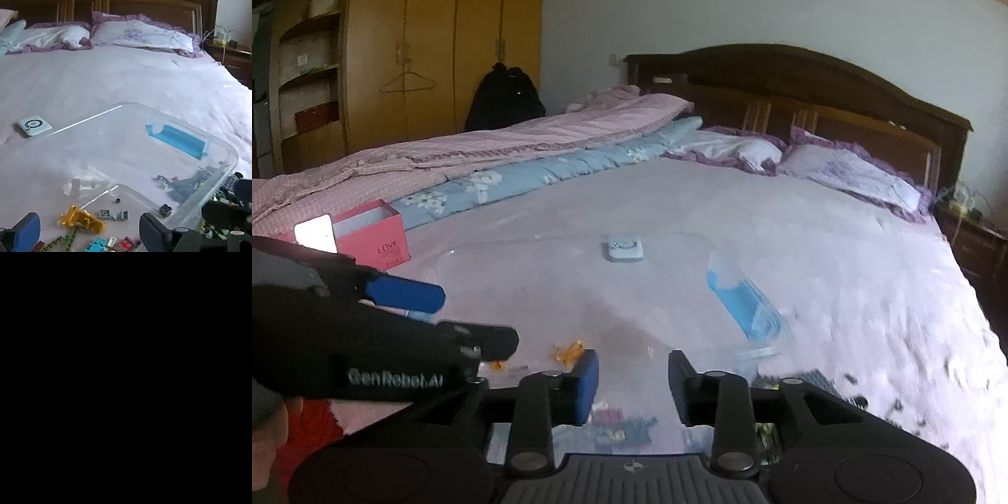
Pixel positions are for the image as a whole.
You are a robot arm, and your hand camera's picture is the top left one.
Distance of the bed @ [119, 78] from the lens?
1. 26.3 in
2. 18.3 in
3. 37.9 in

3

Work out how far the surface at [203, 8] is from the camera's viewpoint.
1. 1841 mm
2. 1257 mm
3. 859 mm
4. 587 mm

1

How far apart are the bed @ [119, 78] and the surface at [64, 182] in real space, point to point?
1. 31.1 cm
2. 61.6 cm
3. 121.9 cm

2

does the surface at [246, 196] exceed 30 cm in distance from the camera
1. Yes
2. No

2

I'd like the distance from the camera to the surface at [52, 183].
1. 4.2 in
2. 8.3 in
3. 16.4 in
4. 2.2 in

3

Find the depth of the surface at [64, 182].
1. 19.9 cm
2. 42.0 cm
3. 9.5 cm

2

